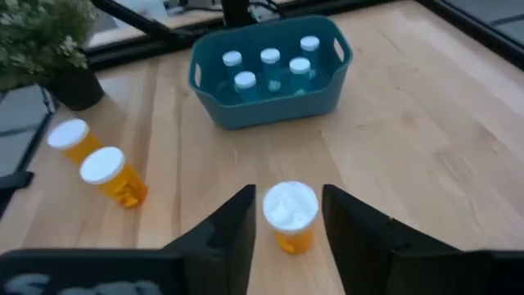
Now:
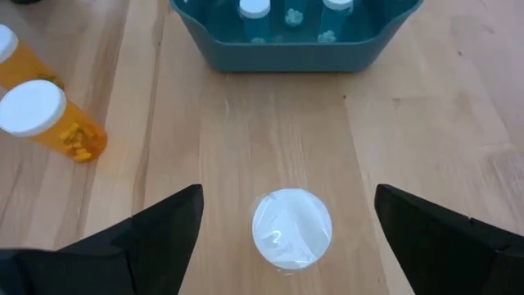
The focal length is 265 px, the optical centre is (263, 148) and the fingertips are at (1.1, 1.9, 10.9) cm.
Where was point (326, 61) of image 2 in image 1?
[301, 108]
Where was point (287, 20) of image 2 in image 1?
[270, 87]
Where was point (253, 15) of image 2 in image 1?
[245, 86]
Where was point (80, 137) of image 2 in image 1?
[129, 189]
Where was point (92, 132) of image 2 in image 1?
[137, 185]
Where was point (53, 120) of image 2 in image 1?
[117, 172]
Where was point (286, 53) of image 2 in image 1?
[272, 106]
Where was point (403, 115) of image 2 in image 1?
[366, 136]
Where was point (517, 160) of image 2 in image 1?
[457, 151]
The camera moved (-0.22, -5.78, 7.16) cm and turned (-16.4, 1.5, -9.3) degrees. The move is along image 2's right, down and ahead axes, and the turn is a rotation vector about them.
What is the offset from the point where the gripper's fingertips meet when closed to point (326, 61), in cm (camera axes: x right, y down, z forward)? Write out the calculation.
In image 1: (301, 108)
Lens distortion: small
Without the rotation = (301, 108) rotated by (16.4, -1.5, 9.3) degrees = (310, 32)
Parallax in y = 32 - 61 = -29 px
Pixels from centre = 32 - 148 = -116 px
Depth = (focal length * move down - pixels from centre * move ahead) / parallax = (265 * (-5.78) - (-116) * 7.16) / (-29) = (-1531.7 - (-830.56)) / (-29) = -701.14 / (-29) = 24.2 cm
Right of the camera = (x - centre x) * depth / focal length = (326 - 263) * 24.2 / 265 = 5.8 cm
Down from the camera = (y - centre y) * depth / focal length = (61 - 148) * 24.2 / 265 = -7.9 cm
Offset = (right, down, depth) - fingertips = (5.8, -7.9, 24.2) - (1.1, 1.9, 10.9) = (4.7, -9.8, 13.3) cm
Would closing now pinch that exact spot? no
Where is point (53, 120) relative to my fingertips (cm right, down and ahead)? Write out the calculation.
In image 1: (117, 172)
Lens distortion: small
Without the rotation = (117, 172) rotated by (16.4, -1.5, 9.3) degrees = (108, 70)
Parallax in x = 108 - 53 = 55 px
Pixels from centre = 108 - 263 = -155 px
Depth = (focal length * move right - pixels from centre * move ahead) / parallax = (265 * (-0.22) - (-155) * 7.16) / 55 = (-58.3 - (-1109.8)) / 55 = 1051.5 / 55 = 19.1 cm
Right of the camera ≈ -15.3 cm
Down from the camera ≈ -2.0 cm
Offset = (right, down, depth) - fingertips = (-15.3, -2.0, 19.1) - (1.1, 1.9, 10.9) = (-16.4, -3.9, 8.2) cm
Would closing now pinch that exact spot? no
